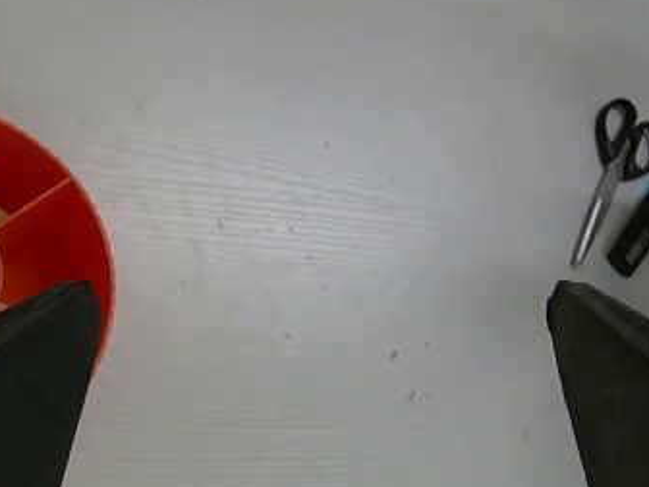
d(the surface at <501, 28>, the surface at <611, 74>) (centimetres): 11.3
nearer the camera, the surface at <14, 263> or the surface at <226, 314>: surface at <14, 263>
depth gap the surface at <493, 74> vs the surface at <302, 167> (centimetres): 8.7
the surface at <501, 28> depth estimate (centimetres): 55.9
